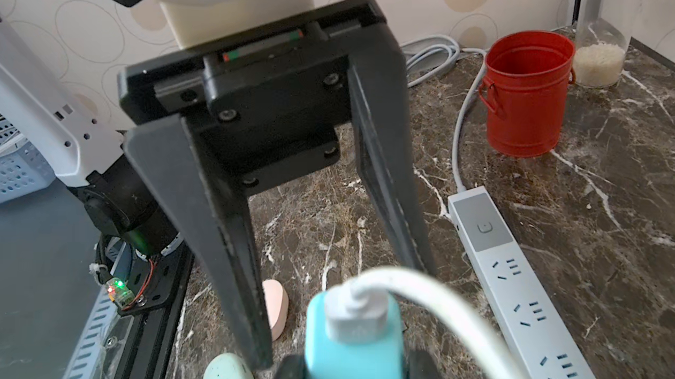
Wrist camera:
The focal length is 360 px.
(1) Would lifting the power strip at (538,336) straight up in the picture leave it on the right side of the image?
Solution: Yes.
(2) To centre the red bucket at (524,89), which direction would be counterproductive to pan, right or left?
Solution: Left.
